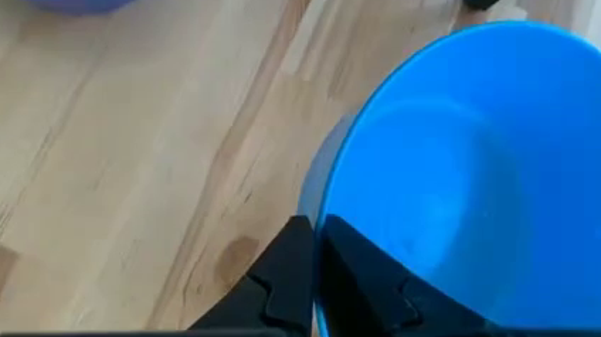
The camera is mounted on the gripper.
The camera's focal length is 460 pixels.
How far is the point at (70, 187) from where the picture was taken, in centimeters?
approximately 22.2 cm
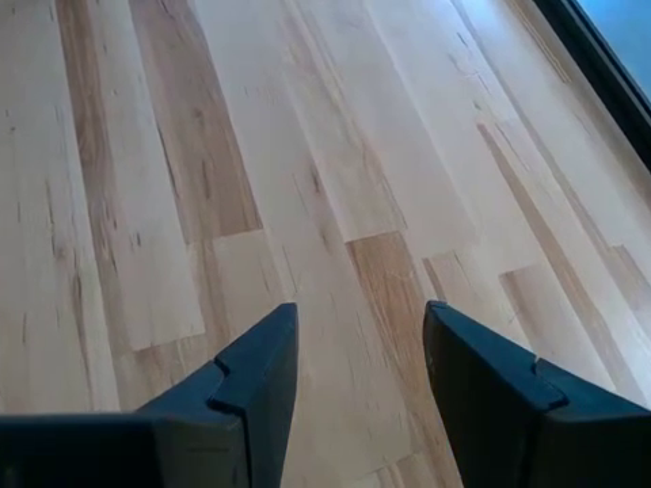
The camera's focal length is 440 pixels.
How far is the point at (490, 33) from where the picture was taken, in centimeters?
approximately 38.1 cm
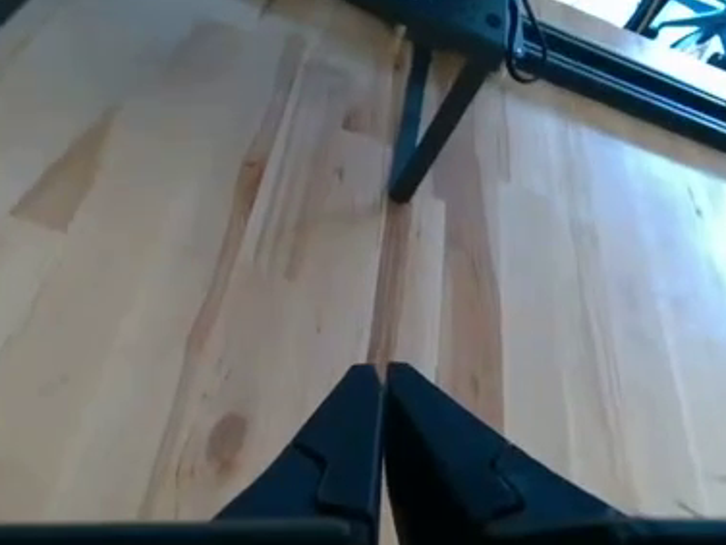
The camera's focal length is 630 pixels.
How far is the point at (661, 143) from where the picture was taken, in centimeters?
approximately 63.7 cm
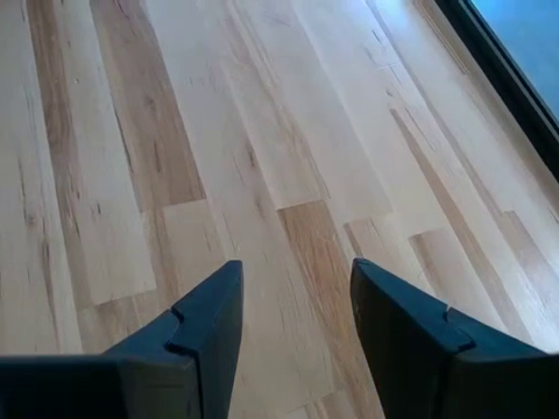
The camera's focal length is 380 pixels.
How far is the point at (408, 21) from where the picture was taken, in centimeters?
approximately 40.0 cm
